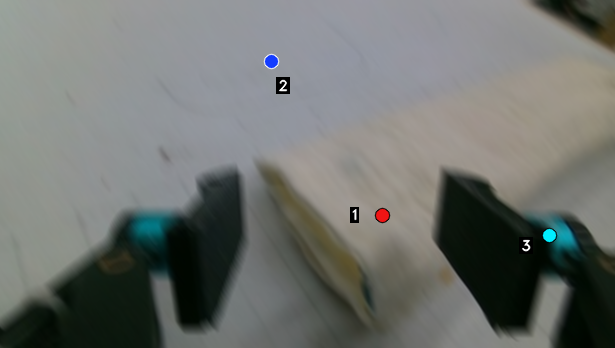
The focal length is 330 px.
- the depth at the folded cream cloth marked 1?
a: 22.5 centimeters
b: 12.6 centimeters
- b: 12.6 centimeters
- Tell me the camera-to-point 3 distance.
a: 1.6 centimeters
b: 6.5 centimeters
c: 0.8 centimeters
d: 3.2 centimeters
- b: 6.5 centimeters
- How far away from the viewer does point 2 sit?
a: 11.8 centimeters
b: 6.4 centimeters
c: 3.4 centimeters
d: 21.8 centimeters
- d: 21.8 centimeters
